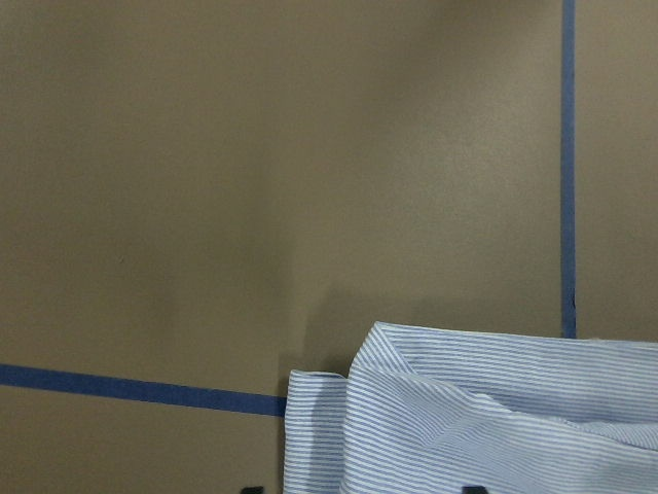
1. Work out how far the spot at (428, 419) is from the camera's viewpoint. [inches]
9.6
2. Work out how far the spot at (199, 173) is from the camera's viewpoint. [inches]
10.7
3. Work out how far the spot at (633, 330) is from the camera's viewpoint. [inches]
11.6
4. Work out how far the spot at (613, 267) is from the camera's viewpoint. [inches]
12.0
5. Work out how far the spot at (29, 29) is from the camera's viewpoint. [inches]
10.7
